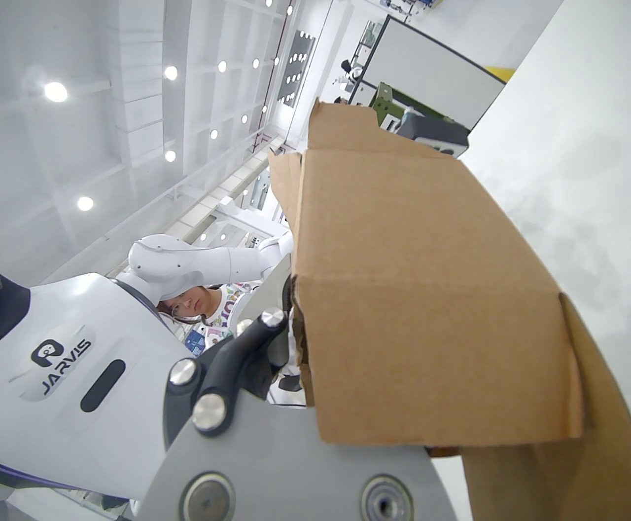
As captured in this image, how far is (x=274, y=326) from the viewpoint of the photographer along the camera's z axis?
0.255 feet

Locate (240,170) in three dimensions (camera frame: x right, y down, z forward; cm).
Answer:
(-187.7, -187.5, 609.5)

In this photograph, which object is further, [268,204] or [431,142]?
[268,204]

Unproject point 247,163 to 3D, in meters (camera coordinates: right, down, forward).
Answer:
(-1.754, -2.133, 6.252)

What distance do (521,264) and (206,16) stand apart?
539.4 cm

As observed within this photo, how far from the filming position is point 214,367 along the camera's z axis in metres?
0.07

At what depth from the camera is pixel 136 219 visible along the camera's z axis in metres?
4.27

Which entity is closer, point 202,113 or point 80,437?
point 80,437

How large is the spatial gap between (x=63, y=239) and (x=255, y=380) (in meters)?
5.29

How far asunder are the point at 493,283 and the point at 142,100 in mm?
5283

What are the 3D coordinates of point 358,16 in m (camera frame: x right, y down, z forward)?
(0.801, -3.949, 3.918)

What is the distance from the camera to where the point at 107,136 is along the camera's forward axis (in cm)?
362.1

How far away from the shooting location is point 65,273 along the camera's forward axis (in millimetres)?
3522

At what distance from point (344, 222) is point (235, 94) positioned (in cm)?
613.0

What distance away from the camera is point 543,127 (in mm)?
273

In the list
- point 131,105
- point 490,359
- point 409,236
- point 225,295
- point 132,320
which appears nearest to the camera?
point 490,359

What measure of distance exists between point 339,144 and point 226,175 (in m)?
6.46

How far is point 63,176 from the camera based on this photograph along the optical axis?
131.14 inches

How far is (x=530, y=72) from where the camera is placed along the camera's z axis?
32.1cm

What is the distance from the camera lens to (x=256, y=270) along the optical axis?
0.56 m

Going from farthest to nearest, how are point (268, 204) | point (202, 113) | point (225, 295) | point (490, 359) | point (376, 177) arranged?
point (268, 204) > point (202, 113) > point (225, 295) > point (376, 177) > point (490, 359)

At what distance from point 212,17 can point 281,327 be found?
543.5 centimetres

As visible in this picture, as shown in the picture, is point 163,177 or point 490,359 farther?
point 163,177
